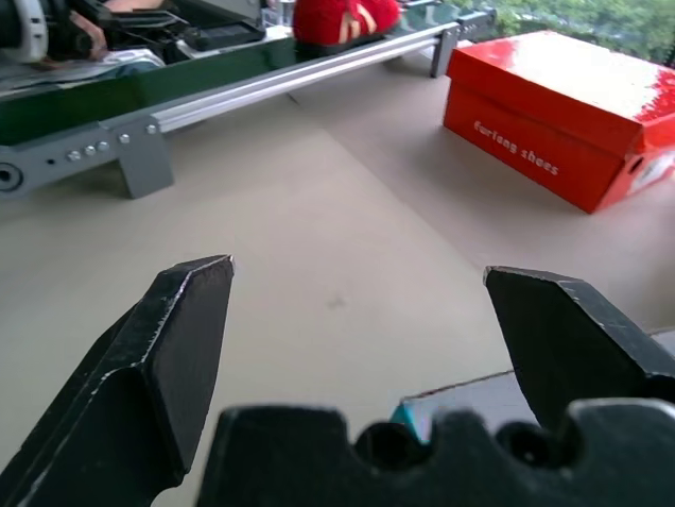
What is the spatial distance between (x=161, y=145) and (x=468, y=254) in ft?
0.83

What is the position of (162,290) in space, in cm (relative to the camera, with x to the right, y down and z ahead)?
(-3.0, 0.6, 7.2)

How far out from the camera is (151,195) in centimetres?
33.9

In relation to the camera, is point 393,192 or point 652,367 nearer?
point 652,367

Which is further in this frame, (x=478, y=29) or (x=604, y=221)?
(x=478, y=29)

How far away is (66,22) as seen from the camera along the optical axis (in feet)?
1.17

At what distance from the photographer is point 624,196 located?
14.71 inches

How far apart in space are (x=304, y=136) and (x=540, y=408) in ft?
1.26

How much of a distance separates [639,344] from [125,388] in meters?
0.08

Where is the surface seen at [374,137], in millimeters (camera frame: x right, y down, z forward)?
(38, -119, 433)

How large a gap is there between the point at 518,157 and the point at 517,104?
5.0 centimetres

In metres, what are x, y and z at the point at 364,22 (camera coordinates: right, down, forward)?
(0.028, -0.240, 0.433)

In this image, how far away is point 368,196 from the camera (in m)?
0.35

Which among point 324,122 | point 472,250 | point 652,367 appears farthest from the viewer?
point 324,122

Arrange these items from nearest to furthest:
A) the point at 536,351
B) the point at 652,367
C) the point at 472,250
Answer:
1. the point at 652,367
2. the point at 536,351
3. the point at 472,250

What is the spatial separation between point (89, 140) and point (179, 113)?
7.2 cm

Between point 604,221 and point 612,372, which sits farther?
point 604,221

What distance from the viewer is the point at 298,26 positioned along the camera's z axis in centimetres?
43.4

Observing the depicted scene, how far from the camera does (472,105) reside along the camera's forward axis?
1.380 feet

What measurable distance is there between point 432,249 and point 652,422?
26.3 cm

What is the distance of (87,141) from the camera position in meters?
0.29

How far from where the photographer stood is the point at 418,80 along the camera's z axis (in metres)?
0.57

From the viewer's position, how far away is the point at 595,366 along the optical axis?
0.220 feet
